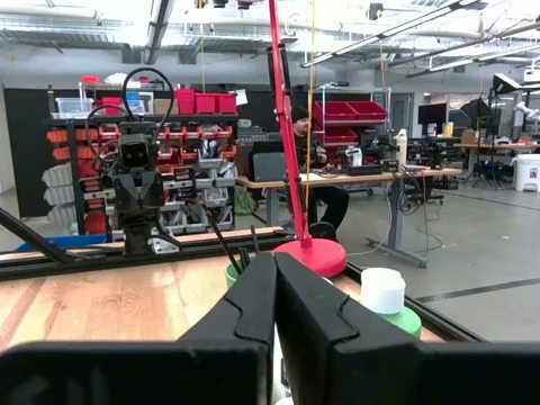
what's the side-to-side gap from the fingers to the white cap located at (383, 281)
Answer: 8.3 centimeters to the right
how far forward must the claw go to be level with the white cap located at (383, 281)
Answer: around 10.4 centimeters
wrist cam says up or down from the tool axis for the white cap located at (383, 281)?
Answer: down
